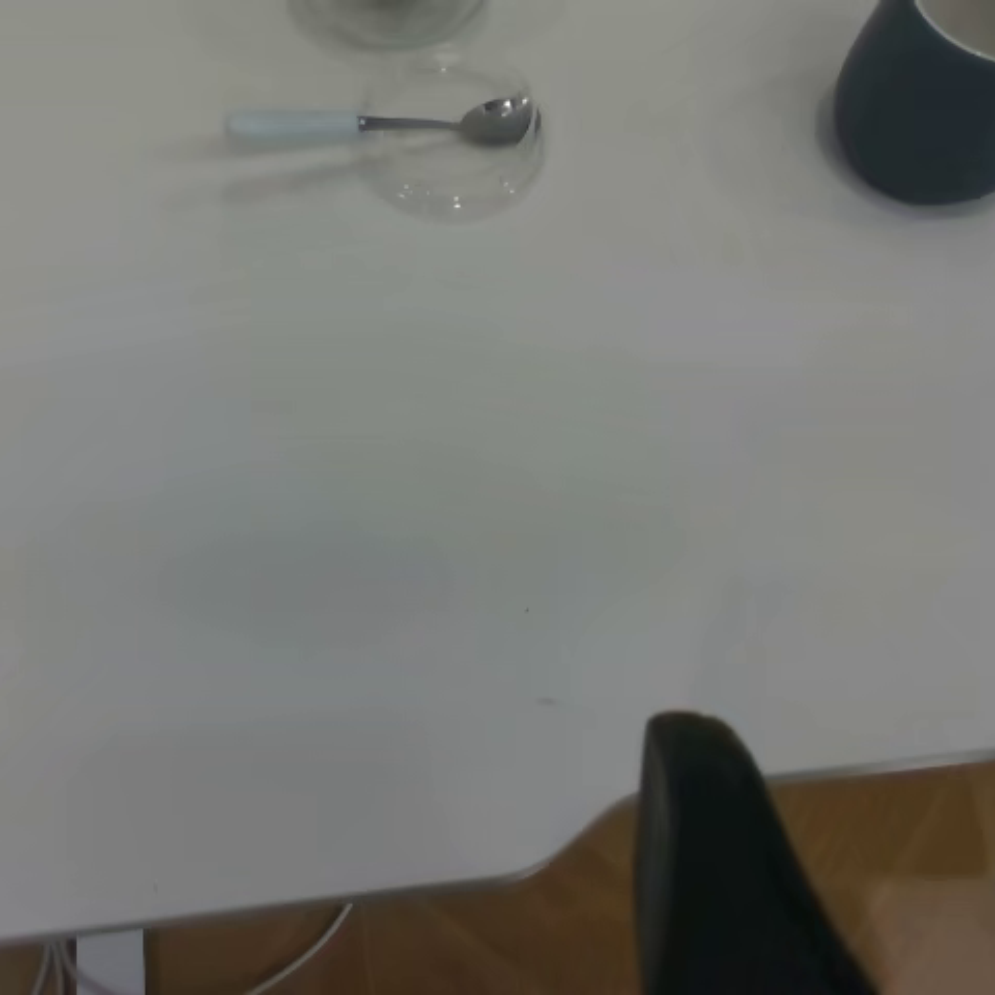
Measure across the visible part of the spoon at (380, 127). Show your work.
Actual span ~ 14.0 cm
Endpoints: (229, 136), (533, 119)
Span in pixels = sqrt((533 - 229)**2 + (136 - 119)**2) = 304 px
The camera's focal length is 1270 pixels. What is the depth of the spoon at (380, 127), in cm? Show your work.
Distance = focal length * actual span / span in pixels = 1270 * 14.0 / 304 = 58.5 cm
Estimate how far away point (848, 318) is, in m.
0.551
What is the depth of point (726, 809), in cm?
10.3
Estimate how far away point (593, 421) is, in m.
0.528
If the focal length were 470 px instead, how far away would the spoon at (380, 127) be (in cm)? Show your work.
Distance = focal length * actual span / span in pixels = 470 * 14.0 / 304 = 21.6 cm
